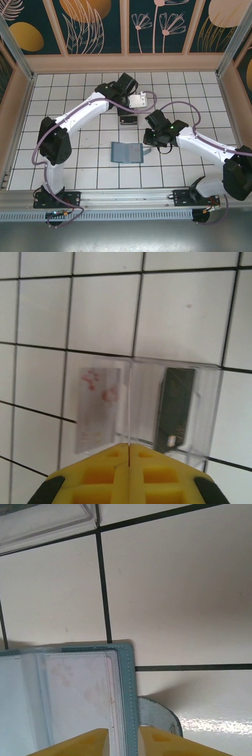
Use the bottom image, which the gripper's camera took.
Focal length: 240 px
What's the along-axis gap between the gripper tips and the open card holder at 45,704 (centimetres)? Reply in plain English.
In the gripper's forward direction, the gap from the tips to the open card holder at 45,704 measures 9 cm.
State whether the open card holder at 45,704 appears left or right of the gripper. Reply in plain English.
To center on the open card holder at 45,704, the arm must translate left.
